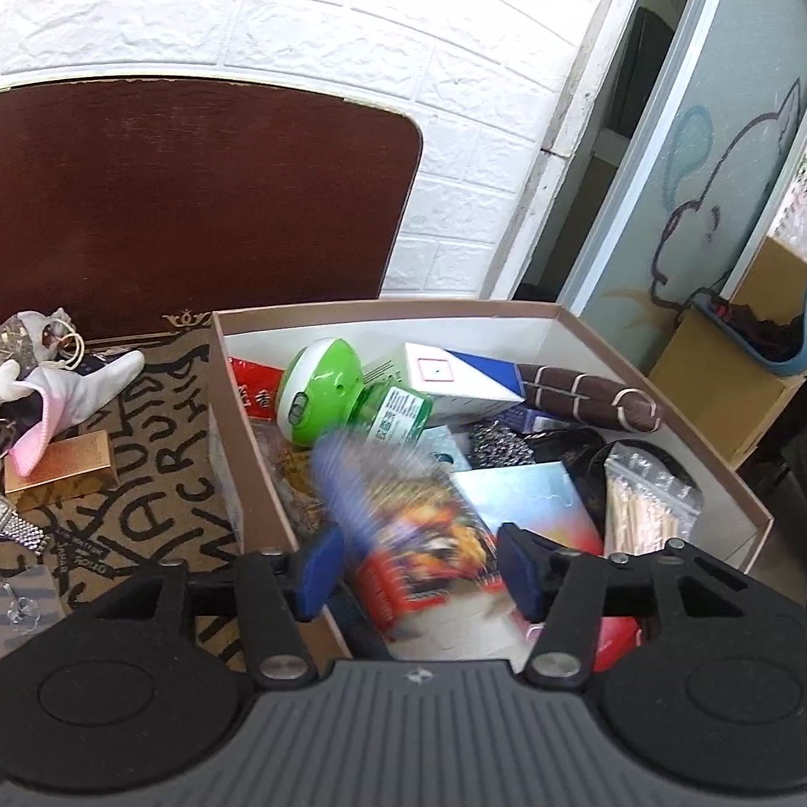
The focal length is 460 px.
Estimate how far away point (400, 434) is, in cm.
22.8
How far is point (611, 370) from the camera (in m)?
0.363
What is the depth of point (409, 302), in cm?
30.3
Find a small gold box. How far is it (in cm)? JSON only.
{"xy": [79, 466], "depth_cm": 22.9}
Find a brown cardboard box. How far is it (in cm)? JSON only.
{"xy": [513, 331], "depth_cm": 38.3}
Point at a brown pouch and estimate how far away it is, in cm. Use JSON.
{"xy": [599, 401], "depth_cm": 30.6}
